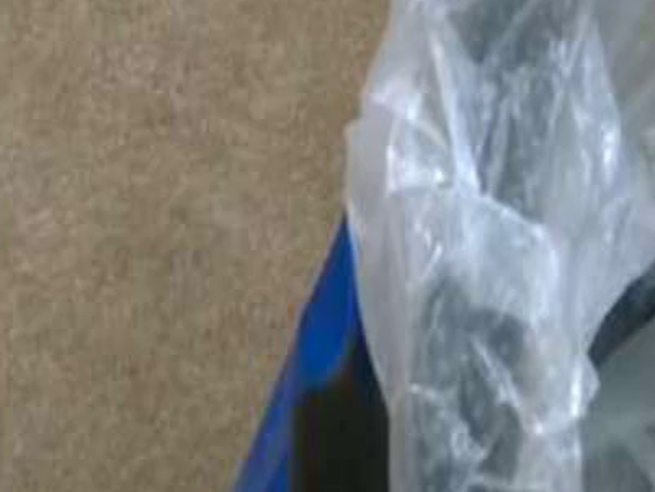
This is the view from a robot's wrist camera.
direct distance the surface at (x=170, y=239)–the surface at (x=263, y=352): 2.8 in
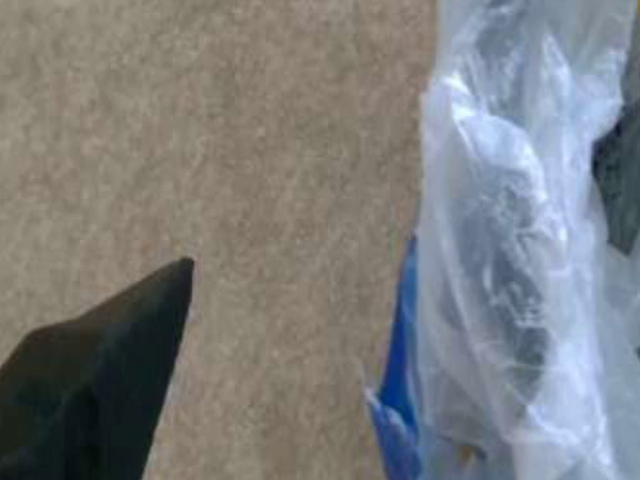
direct distance the surface at (x=266, y=460)–the surface at (x=23, y=194): 7.1 in
